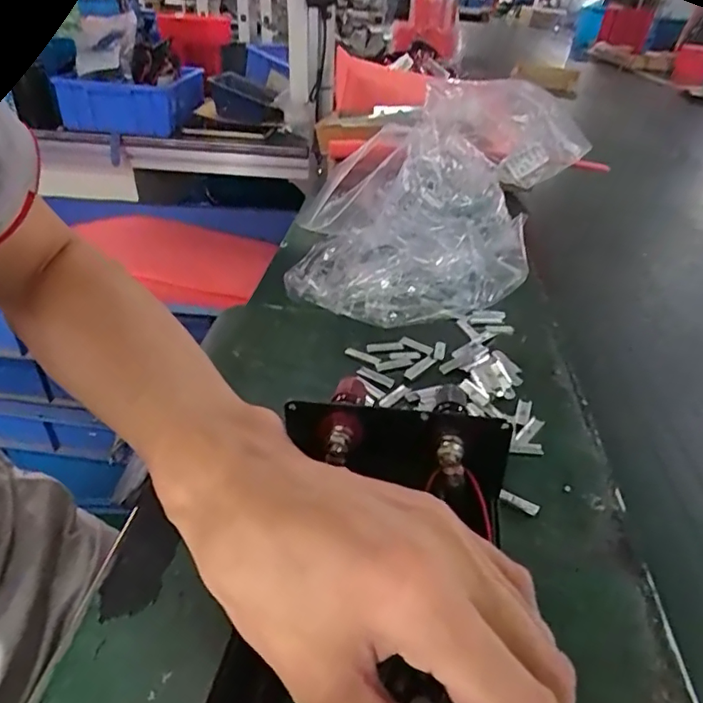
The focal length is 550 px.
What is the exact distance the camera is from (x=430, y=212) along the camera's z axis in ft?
1.712

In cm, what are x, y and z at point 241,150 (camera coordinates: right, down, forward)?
(-19.3, -35.5, 96.5)

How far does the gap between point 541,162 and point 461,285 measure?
0.163 meters

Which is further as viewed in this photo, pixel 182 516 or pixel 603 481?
pixel 603 481

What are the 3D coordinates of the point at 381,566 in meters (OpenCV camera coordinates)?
(0.008, 0.057, 0.146)

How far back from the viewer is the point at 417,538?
15.4 cm

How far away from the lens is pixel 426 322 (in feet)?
1.599

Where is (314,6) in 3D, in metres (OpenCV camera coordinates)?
(-0.050, -0.473, 0.751)

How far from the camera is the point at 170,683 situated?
0.784ft

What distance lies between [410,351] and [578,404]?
0.132 m

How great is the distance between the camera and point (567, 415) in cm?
39.3

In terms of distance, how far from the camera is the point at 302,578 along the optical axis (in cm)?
15.9

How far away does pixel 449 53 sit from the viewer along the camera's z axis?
1466 mm

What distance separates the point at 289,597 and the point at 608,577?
197 mm

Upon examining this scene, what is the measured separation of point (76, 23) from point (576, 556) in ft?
4.003

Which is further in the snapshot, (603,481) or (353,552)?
(603,481)

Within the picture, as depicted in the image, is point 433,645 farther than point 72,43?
No

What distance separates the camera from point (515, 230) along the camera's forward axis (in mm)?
570

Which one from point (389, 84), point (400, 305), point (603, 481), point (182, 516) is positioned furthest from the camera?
point (389, 84)

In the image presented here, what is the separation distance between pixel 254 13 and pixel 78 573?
6.546ft

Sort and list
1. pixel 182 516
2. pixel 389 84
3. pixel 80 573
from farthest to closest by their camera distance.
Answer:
pixel 389 84 > pixel 80 573 > pixel 182 516

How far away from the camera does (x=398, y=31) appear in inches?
64.74

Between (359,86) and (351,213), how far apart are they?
1.202 feet
